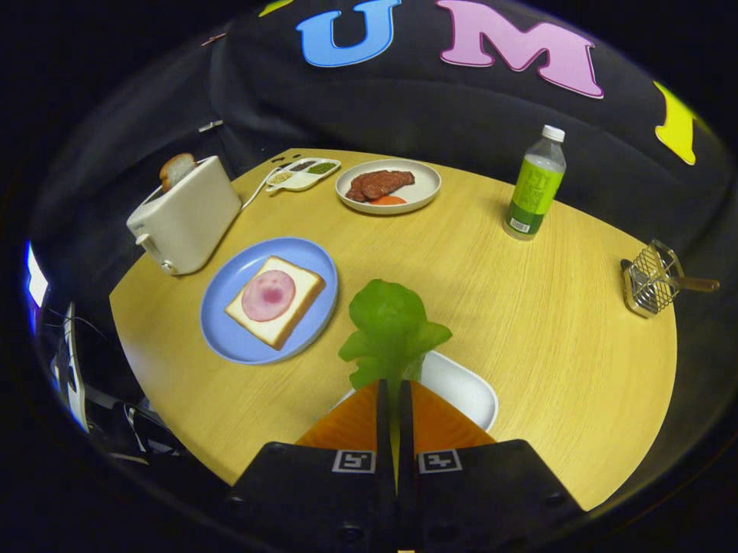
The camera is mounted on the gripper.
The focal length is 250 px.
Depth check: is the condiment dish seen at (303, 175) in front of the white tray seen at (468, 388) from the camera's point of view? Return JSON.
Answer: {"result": false}
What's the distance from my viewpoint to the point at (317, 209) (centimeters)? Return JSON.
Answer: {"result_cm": 46}
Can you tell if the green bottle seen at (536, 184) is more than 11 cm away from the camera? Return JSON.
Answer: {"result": true}
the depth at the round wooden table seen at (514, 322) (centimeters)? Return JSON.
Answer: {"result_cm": 26}
